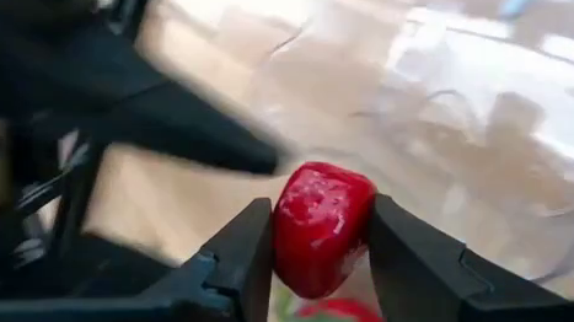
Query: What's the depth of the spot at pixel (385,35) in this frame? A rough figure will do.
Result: 302 mm or so.
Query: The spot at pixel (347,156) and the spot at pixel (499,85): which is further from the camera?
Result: The more distant is the spot at pixel (347,156).
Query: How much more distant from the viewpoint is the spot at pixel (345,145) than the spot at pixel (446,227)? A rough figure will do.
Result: Around 60 mm, I think.
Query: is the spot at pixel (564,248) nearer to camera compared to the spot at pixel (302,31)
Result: yes
